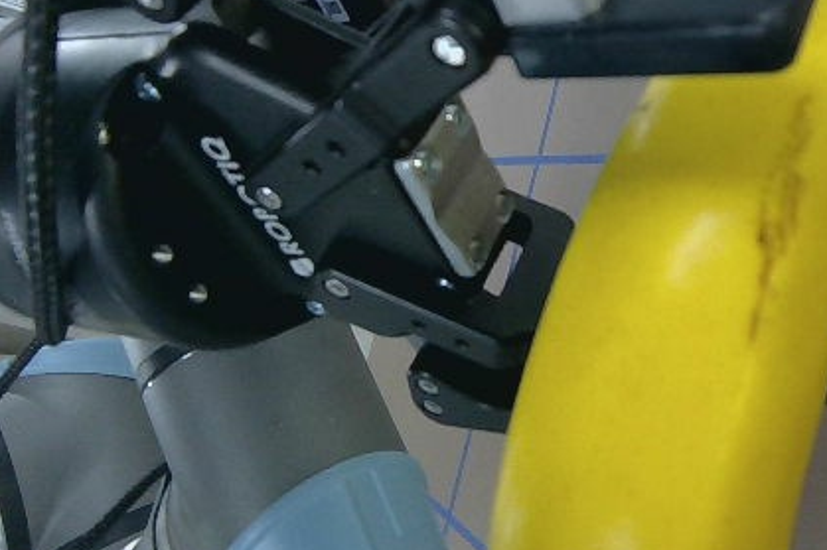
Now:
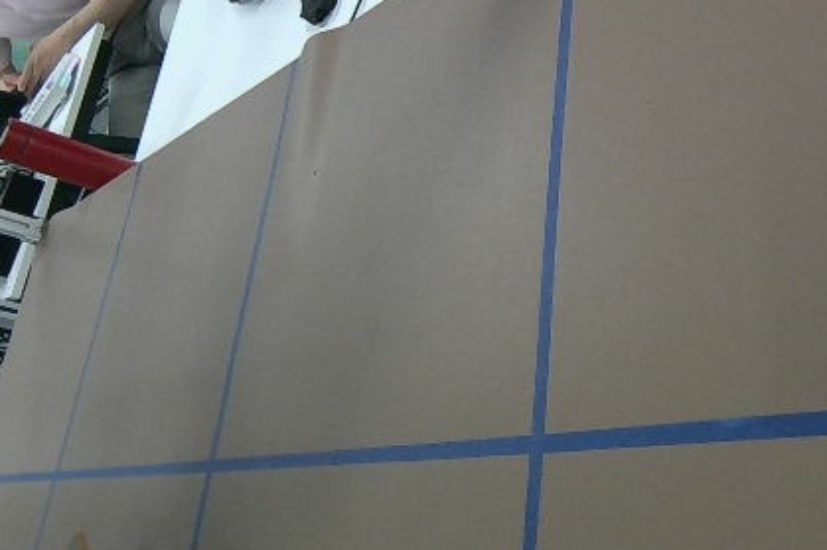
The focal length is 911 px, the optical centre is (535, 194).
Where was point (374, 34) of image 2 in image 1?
out of view
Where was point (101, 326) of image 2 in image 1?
hidden
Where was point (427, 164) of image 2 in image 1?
out of view
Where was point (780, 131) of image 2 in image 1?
out of view
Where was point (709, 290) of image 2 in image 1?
out of view
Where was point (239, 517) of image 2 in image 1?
out of view
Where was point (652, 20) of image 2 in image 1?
out of view
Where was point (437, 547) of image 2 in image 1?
out of view
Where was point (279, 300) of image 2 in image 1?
out of view
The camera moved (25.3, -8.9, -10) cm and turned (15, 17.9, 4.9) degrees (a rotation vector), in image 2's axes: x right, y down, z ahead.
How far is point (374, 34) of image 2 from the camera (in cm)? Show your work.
Same point in image 1: out of view, so can't triangulate
Depth by eye ≈ 80.5 cm
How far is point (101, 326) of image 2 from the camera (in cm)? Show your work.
Same point in image 1: hidden, so can't triangulate
Depth by eye ≈ 109.2 cm
